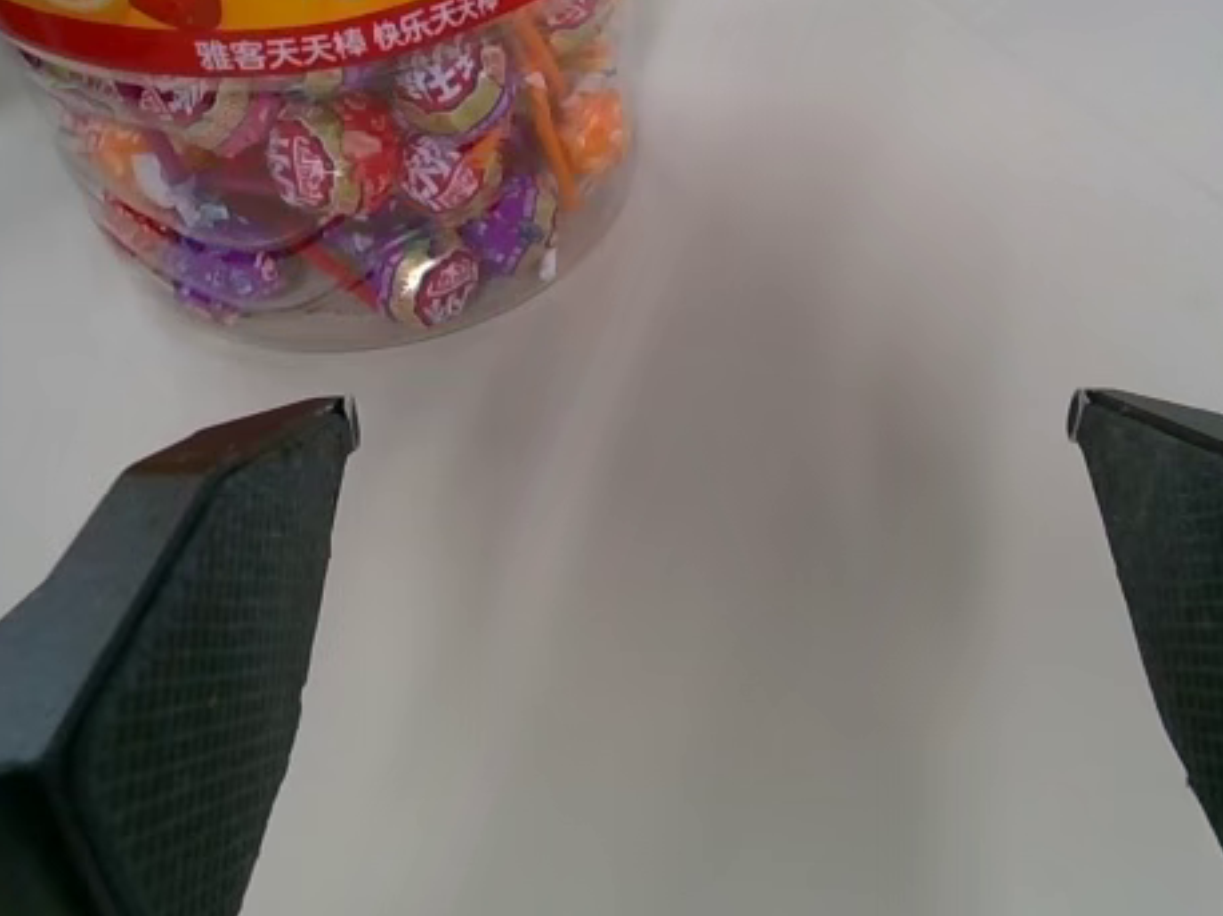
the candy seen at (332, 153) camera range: 20.0 cm
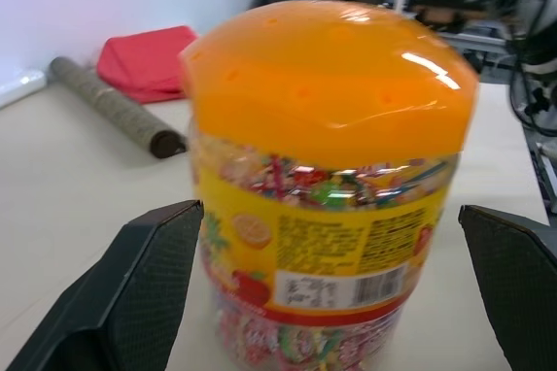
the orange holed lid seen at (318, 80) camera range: 12.4 cm
